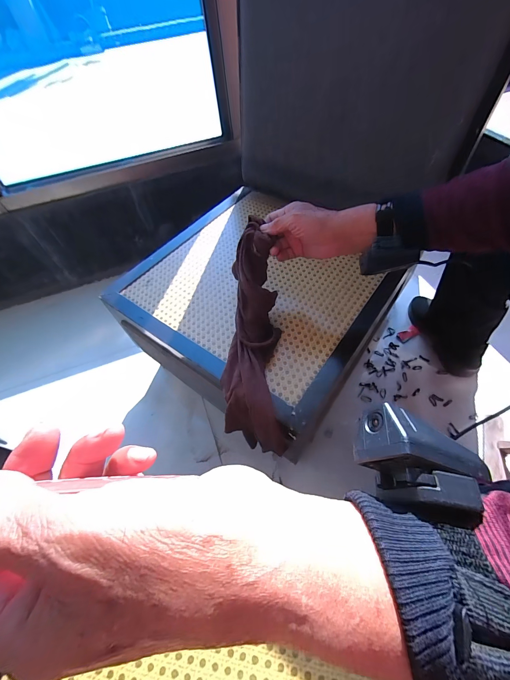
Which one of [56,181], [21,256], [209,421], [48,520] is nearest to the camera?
[48,520]

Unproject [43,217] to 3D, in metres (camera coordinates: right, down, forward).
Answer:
(-0.654, -0.379, 0.870)

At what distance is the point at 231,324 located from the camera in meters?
0.53

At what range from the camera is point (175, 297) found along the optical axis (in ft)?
1.89

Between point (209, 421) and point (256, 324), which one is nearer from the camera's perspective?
point (256, 324)

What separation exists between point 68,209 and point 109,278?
25.1cm

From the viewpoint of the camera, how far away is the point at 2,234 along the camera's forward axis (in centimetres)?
84.7

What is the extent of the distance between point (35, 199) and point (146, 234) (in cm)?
33.2

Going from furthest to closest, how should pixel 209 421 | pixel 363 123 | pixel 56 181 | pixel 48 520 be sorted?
pixel 56 181
pixel 209 421
pixel 363 123
pixel 48 520

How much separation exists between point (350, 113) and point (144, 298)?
0.53m

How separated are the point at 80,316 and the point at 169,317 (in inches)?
26.12

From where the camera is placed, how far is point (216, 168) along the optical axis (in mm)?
922

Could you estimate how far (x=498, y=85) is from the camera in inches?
16.03

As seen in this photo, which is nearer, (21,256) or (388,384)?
(388,384)

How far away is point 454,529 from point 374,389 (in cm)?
65.0

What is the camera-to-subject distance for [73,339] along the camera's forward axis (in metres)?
1.01

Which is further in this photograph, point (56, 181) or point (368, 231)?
point (56, 181)

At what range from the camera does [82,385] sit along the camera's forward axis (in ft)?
2.60

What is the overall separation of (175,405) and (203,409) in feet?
0.24

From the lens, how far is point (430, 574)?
0.11 m

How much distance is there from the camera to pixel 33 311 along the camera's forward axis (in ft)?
3.29

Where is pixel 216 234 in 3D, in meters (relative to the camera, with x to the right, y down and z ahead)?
(-0.094, -0.258, 0.691)

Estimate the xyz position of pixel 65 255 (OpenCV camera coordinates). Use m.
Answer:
(-0.648, -0.288, 0.963)
